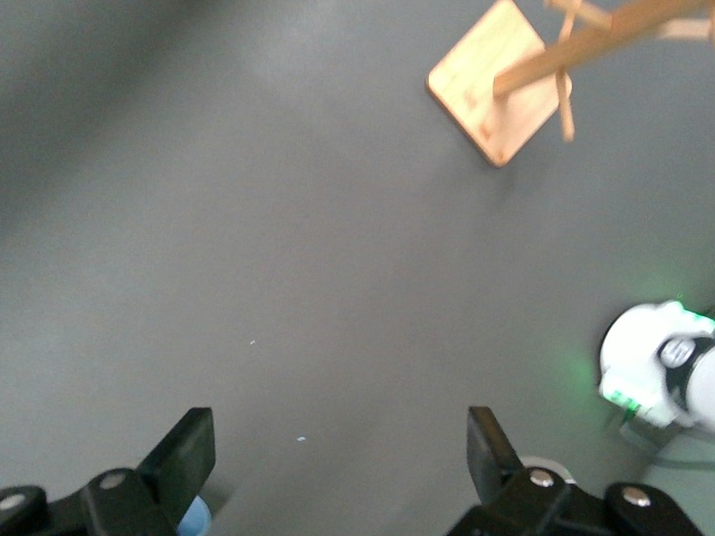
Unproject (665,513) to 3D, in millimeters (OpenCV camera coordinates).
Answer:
(64, 51, 90)

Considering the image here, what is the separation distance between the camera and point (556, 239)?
0.650m

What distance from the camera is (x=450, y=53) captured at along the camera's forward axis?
569 mm

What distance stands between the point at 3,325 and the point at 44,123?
0.246 meters

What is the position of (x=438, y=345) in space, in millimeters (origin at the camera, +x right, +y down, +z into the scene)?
(115, 112, 639)

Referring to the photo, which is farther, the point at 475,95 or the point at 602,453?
the point at 602,453

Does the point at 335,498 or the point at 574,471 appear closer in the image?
the point at 335,498

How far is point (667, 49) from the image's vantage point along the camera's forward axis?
0.636 meters

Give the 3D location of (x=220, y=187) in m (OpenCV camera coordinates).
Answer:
(-0.175, -0.104, 0.540)

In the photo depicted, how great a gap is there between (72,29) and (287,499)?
0.662m

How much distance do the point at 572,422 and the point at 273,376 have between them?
499 millimetres

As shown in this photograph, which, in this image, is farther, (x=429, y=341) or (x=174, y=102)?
(x=429, y=341)

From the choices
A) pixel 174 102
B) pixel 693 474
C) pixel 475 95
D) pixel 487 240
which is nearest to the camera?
pixel 174 102

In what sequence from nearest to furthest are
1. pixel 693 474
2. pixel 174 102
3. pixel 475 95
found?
pixel 174 102
pixel 475 95
pixel 693 474

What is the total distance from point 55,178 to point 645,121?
81.0cm

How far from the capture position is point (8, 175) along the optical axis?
490 millimetres

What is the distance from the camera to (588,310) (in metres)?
0.683

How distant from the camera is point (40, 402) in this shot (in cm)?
53.8

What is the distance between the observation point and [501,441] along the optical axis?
12.4 cm

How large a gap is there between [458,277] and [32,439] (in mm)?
600

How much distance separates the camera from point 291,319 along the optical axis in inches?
23.13

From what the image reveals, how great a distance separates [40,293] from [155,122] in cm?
24.9

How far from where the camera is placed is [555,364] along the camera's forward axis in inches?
27.07
